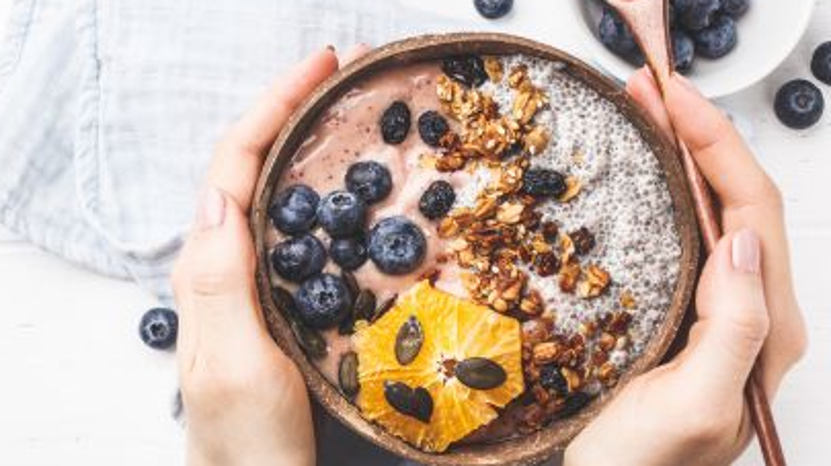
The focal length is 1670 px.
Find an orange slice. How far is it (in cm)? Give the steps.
Pixel: (438, 366)
Opposite edges: (358, 399), (520, 337)
Size in the image = √((520 - 358)² + (399 - 337)²) = 173 px
Real size ≈ 5.0 cm
Depth = focal length · real size / size in the image = 1670 · 5.0 / 173 = 48.3 cm
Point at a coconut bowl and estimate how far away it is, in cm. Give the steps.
Pixel: (444, 50)
Opposite edges: (399, 42), (546, 456)
Size in the image = √((546 - 399)² + (456 - 42)²) = 439 px
Real size ≈ 13.1 cm
Depth = focal length · real size / size in the image = 1670 · 13.1 / 439 = 49.8 cm
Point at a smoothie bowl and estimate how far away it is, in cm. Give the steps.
Pixel: (472, 247)
Opposite edges: (251, 222), (694, 267)
Size in the image = √((694 - 251)² + (267 - 222)²) = 445 px
Real size ≈ 13.2 cm
Depth = focal length · real size / size in the image = 1670 · 13.2 / 445 = 49.5 cm
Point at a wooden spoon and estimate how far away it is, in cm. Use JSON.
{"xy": [647, 17], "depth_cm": 53.6}
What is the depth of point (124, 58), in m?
0.574
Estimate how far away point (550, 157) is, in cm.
49.4
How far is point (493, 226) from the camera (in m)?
0.485
